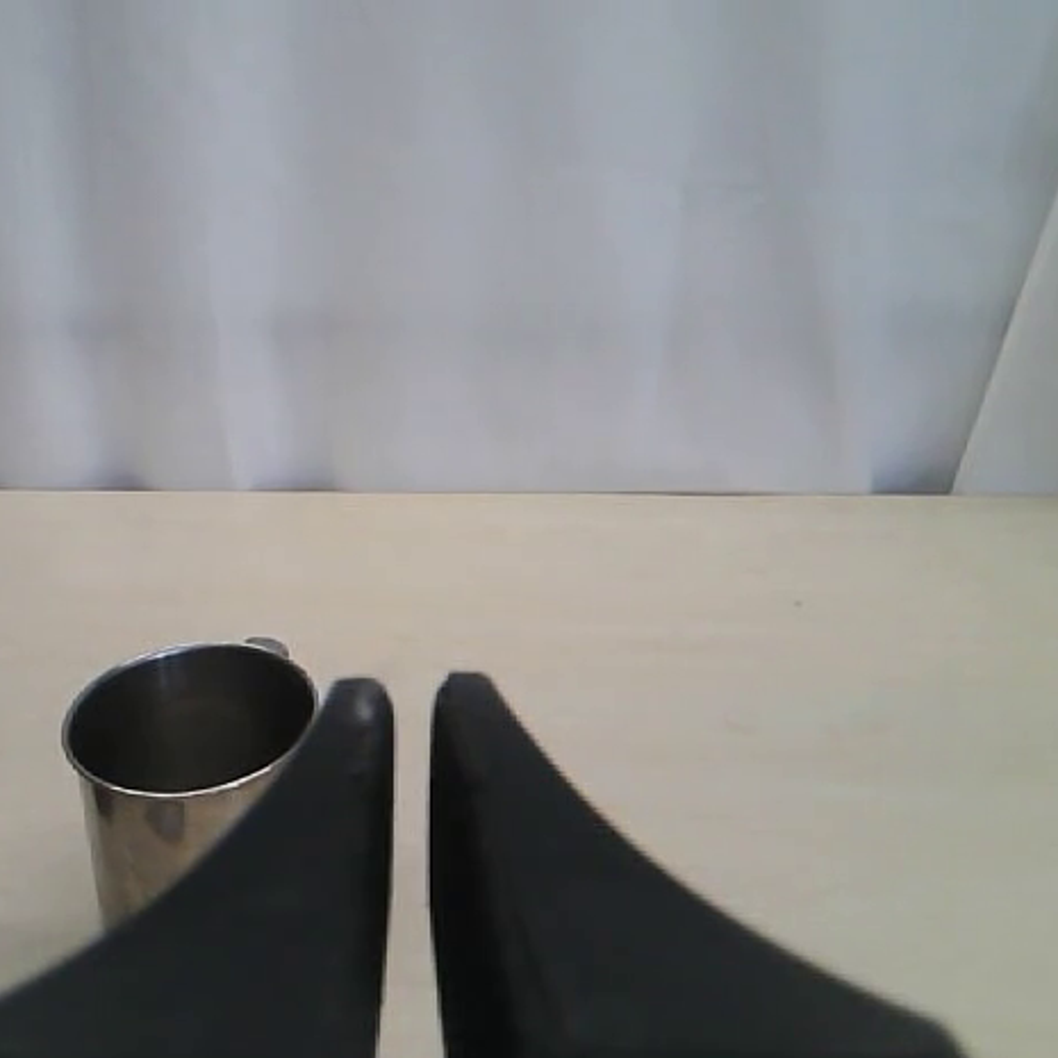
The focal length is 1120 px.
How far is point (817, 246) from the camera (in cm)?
68.5
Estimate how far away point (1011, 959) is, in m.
0.394
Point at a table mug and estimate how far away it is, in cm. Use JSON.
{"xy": [180, 733], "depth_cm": 41.1}
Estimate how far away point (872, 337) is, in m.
0.711
